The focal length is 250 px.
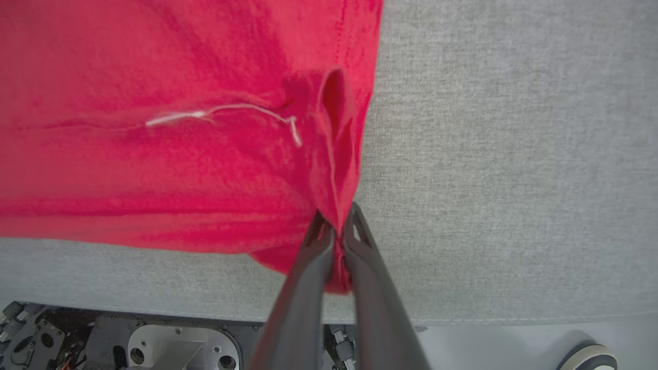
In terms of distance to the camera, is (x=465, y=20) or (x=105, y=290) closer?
(x=465, y=20)

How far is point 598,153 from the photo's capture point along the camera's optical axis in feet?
0.360

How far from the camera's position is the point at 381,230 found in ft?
0.397

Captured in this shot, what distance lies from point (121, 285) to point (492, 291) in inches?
7.98

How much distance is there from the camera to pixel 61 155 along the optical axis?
0.116 metres

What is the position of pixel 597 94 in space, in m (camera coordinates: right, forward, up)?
(0.120, 0.105, 0.040)

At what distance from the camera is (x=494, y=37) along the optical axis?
103 millimetres

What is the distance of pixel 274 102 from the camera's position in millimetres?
107

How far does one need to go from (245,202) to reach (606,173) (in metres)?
0.169

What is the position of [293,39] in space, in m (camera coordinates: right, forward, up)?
(-0.014, 0.101, 0.058)

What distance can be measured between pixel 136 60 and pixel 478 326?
21.5cm

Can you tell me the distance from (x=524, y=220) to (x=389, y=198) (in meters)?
0.066

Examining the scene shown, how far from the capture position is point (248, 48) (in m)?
0.103

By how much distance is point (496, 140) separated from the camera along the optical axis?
0.110 m

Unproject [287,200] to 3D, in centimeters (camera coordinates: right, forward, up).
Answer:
(-1.9, 11.7, -0.8)

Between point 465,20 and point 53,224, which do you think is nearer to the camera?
point 465,20

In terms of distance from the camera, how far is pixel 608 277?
0.124m

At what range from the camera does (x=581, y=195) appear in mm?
114

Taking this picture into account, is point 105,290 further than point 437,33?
Yes

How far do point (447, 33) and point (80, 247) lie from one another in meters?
0.210

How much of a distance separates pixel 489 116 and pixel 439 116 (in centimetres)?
2.2
